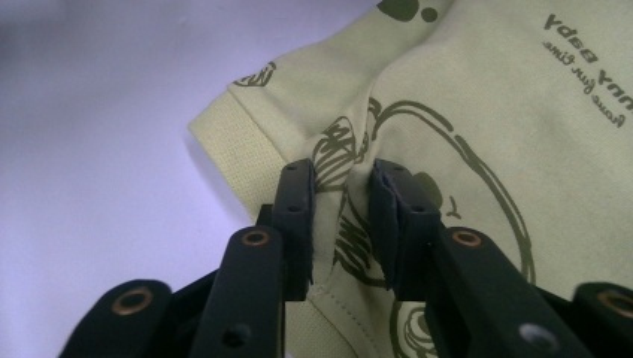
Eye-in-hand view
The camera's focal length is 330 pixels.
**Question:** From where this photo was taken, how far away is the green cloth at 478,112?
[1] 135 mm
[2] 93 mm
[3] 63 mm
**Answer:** 1

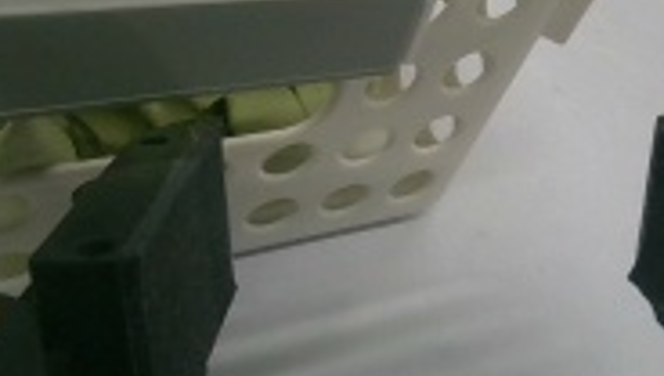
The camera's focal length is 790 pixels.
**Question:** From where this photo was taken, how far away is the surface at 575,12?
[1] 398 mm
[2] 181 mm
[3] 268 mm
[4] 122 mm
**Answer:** 4

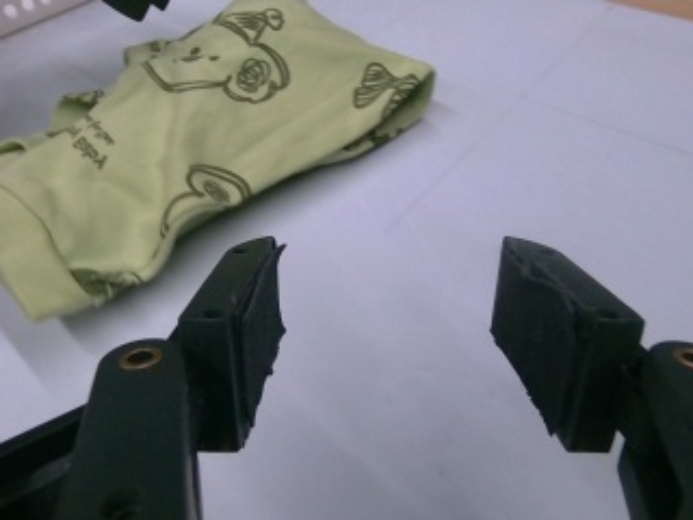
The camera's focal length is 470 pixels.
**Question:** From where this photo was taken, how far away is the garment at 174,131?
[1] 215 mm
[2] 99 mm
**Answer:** 1

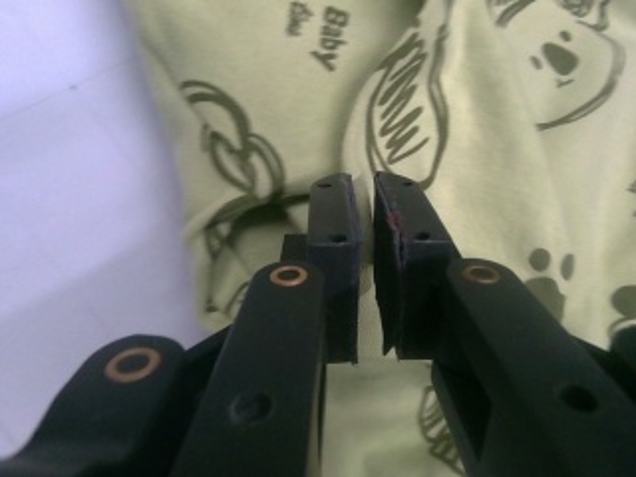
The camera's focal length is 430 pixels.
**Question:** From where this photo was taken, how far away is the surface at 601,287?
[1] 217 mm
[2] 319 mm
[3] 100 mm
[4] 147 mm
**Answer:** 4

